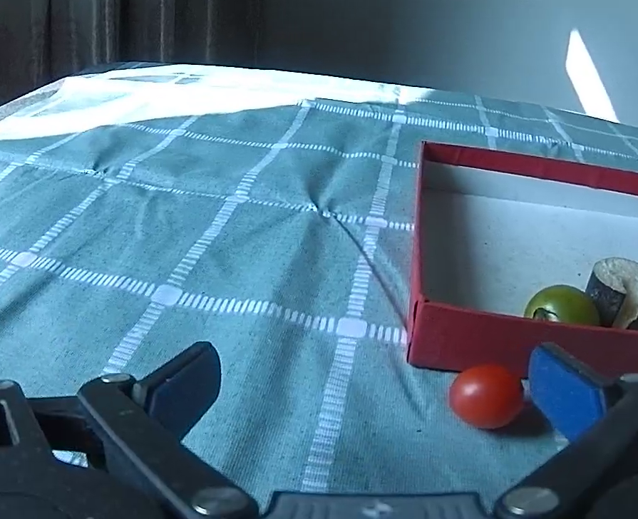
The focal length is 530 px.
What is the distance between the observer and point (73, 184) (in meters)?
0.327

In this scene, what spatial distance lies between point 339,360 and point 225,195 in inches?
6.27

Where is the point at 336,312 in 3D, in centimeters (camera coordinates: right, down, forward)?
(0.8, 2.4, 24.0)

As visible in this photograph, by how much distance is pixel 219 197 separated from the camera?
12.77 inches

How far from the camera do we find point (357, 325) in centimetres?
23.3

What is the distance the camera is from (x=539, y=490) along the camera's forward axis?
62 millimetres

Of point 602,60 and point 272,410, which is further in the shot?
point 602,60

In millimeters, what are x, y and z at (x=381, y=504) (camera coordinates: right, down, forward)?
(7, 31, 62)

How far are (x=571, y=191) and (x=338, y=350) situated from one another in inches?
8.72

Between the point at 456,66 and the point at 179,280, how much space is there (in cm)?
101.2

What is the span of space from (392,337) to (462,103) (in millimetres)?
418

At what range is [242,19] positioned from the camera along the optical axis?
1.210 meters

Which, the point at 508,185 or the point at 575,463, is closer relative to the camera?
the point at 575,463

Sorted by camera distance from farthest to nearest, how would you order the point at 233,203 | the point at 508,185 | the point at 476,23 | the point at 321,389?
the point at 476,23 → the point at 508,185 → the point at 233,203 → the point at 321,389

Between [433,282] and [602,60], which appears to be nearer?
[433,282]

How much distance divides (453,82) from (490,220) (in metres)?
0.890

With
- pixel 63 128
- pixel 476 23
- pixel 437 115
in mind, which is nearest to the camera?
pixel 63 128

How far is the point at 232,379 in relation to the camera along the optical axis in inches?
7.75

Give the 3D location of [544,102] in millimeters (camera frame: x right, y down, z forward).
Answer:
(482, -336, 1034)

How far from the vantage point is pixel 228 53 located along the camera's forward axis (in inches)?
48.03

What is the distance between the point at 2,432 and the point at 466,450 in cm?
14.8

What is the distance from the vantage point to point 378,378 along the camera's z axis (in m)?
0.205

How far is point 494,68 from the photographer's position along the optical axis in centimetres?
105.3
